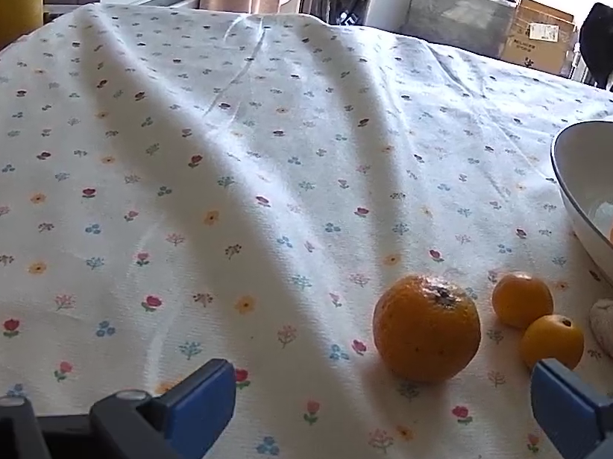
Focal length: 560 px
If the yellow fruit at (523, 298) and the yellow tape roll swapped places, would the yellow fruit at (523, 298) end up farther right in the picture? no
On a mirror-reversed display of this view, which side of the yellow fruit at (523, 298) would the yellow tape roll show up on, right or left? right
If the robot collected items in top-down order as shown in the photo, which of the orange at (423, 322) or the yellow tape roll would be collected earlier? the yellow tape roll
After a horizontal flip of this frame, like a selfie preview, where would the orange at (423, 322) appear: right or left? left
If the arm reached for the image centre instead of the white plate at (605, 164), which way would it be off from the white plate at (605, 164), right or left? left
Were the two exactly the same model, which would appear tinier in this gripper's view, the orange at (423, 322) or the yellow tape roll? the yellow tape roll
